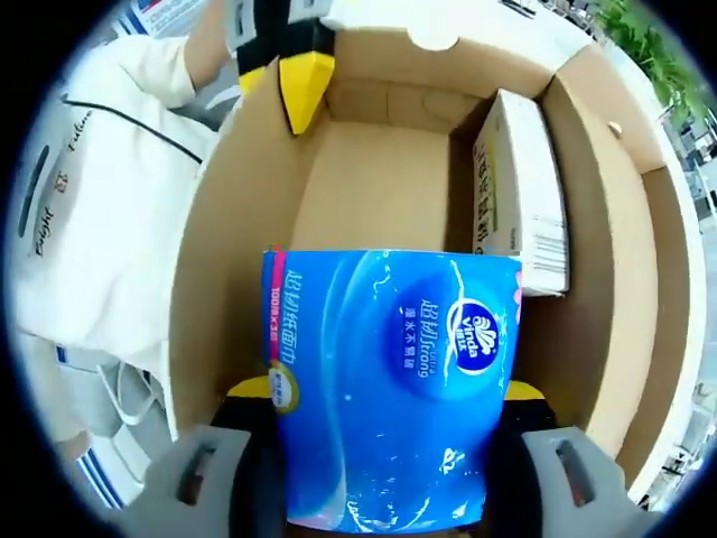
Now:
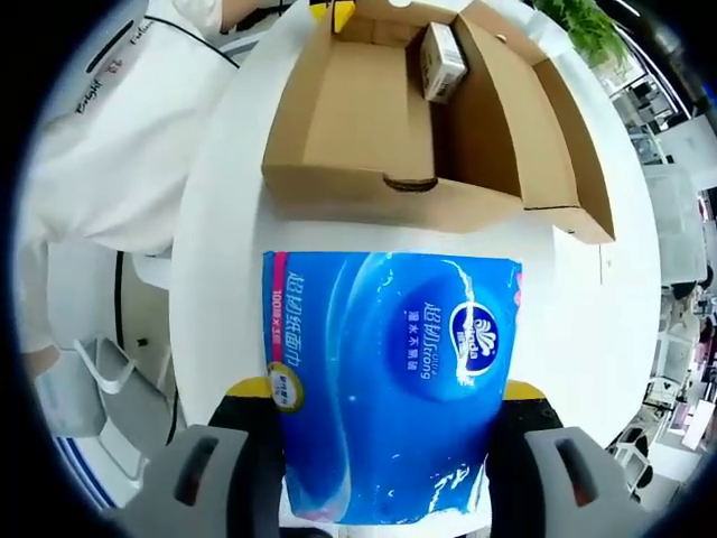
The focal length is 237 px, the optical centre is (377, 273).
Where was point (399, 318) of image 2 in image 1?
moved
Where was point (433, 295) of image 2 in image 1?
moved
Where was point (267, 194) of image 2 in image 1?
hidden
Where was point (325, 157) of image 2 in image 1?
hidden
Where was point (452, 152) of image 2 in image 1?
hidden
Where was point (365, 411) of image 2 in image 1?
moved
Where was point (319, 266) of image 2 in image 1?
moved
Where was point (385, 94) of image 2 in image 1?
hidden
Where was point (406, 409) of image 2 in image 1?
moved
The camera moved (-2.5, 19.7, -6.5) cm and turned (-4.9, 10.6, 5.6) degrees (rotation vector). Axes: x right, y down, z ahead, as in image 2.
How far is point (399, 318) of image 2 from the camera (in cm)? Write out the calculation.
In image 1: it moved, so can't triangulate
Depth ≈ 6.8 cm
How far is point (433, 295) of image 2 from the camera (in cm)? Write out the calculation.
In image 1: it moved, so can't triangulate
Depth ≈ 7.0 cm
